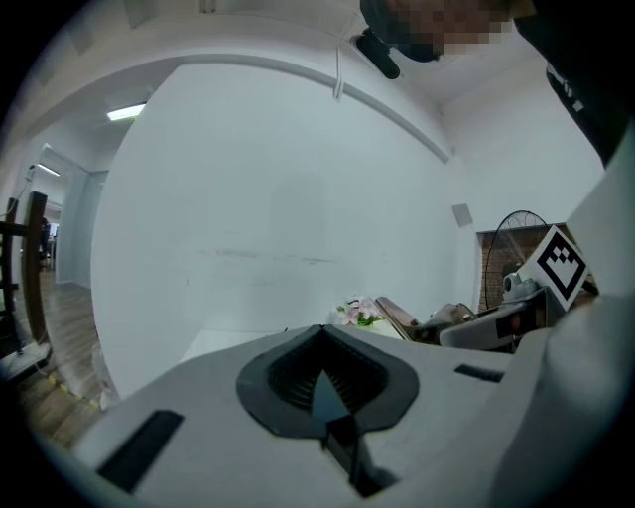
> please estimate depth for pixel (441, 289)
[inches] Leave out the unit.
37.2
> please estimate depth for pixel (247, 178)
[inches] Leave out the unit.
19.3
> please estimate depth for pixel (235, 223)
[inches] Leave out the unit.
18.8
